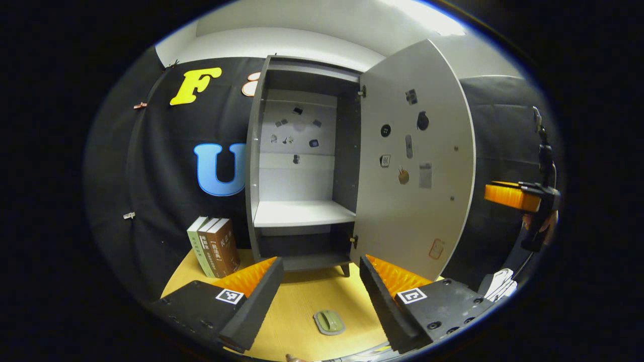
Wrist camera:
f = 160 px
Prompt: how far away is the spot at pixel (400, 125) from the camera in this shot
Report lengths in metres. Just the number.
Response: 0.344

Prompt: how far away is the spot at pixel (451, 202) from the camera in this shot
Report lengths in metres. Just the number.
Response: 0.219

Prompt: how far away is the spot at pixel (228, 249) from the camera in this shot
Report lengths in metres. Just the number.
Response: 0.493

Prompt: how far away is the spot at pixel (318, 87) from the camera in this shot
Report lengths in metres. Just the number.
Response: 0.623

Prompt: how far away is the spot at pixel (215, 137) from the camera in this shot
Report lengths in metres. Just the number.
Response: 0.705

Prompt: how far away is the spot at pixel (450, 199) from the camera in this shot
Report lengths in metres. Just the number.
Response: 0.223

